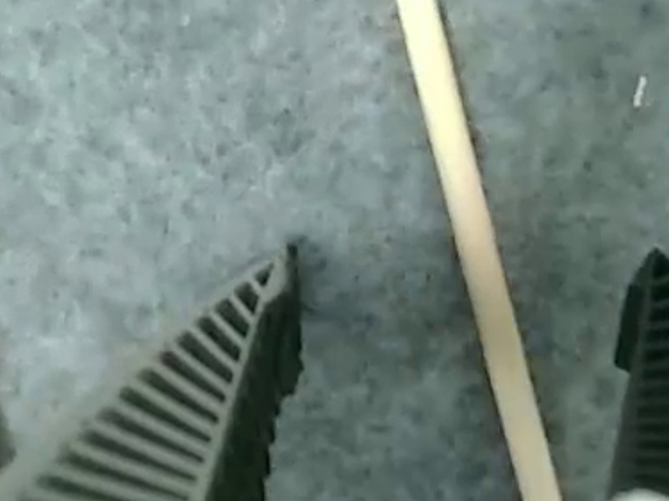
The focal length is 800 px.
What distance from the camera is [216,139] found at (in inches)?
4.42

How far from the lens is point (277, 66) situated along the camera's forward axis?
0.112m

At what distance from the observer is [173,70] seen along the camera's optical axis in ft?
0.364

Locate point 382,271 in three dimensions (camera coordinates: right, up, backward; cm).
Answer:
(0.7, -0.3, -11.6)

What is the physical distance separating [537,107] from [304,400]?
5.5 centimetres

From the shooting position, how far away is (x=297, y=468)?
0.386ft

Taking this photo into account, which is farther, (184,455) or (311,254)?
(311,254)

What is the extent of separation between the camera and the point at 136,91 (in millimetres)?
111

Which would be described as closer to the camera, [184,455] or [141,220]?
[184,455]

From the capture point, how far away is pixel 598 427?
12.3 cm

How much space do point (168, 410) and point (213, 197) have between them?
31 millimetres

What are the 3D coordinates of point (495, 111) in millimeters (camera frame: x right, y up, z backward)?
(24, 21, -118)

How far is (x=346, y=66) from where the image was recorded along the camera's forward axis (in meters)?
0.112

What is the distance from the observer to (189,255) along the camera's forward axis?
11.4cm

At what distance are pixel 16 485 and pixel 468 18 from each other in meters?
0.083

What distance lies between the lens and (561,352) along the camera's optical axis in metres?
0.122

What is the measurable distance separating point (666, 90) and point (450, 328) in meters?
0.050

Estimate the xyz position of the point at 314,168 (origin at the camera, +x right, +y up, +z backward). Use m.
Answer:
(-0.003, 0.012, -0.113)

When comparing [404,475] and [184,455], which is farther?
[404,475]

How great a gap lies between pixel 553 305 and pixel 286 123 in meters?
0.049
